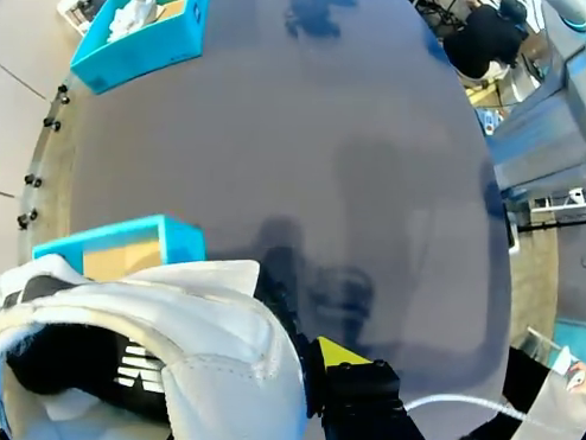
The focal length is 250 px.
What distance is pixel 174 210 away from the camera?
0.406 metres

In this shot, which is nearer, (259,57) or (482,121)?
(259,57)

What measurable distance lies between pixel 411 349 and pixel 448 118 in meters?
0.502

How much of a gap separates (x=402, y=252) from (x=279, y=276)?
219 millimetres

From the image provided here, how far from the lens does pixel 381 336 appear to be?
386 mm

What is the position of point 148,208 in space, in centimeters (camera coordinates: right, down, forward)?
(-26.2, -2.7, 40.5)

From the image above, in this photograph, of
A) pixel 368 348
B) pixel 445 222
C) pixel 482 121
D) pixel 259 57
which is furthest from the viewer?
pixel 482 121

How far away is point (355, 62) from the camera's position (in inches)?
18.55

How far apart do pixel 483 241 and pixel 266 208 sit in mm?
451

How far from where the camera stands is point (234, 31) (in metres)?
0.478

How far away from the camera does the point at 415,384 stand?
0.371 metres

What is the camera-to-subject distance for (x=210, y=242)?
40.0cm

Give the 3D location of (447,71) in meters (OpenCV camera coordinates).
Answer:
(0.404, -0.407, 0.488)

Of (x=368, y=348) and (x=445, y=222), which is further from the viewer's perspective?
(x=445, y=222)

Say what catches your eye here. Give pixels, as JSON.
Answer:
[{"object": "white shoe", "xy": [192, 356]}]

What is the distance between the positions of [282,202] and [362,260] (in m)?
0.164

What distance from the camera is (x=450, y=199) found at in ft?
1.411

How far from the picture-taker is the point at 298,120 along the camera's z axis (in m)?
0.440
